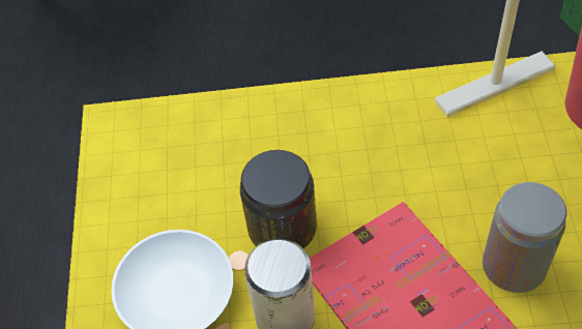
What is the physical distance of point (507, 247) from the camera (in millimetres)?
854

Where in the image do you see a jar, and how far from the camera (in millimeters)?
(524, 236), 828 millimeters

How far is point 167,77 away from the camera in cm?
210.4

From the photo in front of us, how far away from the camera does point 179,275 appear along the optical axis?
95.4 centimetres

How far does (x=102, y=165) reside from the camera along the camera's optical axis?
105.9 centimetres

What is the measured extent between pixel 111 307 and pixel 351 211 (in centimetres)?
30.4

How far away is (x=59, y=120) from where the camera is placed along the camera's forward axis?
2045mm

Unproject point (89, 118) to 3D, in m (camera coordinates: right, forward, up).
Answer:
(-0.272, 1.106, 0.062)

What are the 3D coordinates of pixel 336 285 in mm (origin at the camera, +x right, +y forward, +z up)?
(50, 930, -135)

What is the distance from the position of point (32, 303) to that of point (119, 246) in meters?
0.866

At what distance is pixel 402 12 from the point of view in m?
2.178

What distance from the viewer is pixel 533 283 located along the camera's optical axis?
90.5 cm

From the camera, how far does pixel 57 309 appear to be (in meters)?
1.740
